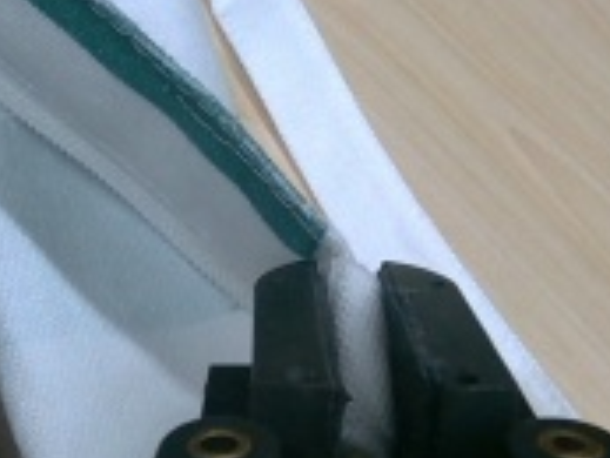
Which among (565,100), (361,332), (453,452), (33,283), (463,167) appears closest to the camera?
(453,452)

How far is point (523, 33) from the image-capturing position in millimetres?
260

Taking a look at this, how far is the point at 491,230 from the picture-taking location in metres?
0.221

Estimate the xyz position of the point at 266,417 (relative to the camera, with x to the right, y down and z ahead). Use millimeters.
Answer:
(-4, 19, 77)

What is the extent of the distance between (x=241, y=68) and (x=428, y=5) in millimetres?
68

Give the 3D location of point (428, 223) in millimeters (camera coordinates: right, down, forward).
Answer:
(34, -1, 214)

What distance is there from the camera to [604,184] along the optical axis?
24.2 centimetres

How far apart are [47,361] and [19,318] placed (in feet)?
0.034

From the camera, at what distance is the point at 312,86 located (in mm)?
223

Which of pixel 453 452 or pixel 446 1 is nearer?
pixel 453 452

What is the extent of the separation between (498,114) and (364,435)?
16.8 centimetres

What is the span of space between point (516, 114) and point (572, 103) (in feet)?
0.078

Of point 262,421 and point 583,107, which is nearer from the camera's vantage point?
point 262,421

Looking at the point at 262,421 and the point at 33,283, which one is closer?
the point at 262,421

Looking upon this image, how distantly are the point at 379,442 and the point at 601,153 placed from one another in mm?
185

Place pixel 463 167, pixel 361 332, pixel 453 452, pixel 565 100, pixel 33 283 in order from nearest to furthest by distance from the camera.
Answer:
pixel 453 452 < pixel 361 332 < pixel 33 283 < pixel 463 167 < pixel 565 100

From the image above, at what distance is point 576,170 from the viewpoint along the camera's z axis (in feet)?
0.791

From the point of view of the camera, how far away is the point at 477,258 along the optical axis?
21.5cm

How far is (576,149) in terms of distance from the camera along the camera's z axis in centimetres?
24.5

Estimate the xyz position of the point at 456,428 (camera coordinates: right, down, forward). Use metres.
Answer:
(0.015, 0.020, 0.076)

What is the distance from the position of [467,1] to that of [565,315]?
0.357ft

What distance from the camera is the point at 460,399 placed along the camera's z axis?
0.076 metres

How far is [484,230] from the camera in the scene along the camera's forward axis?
0.220 meters
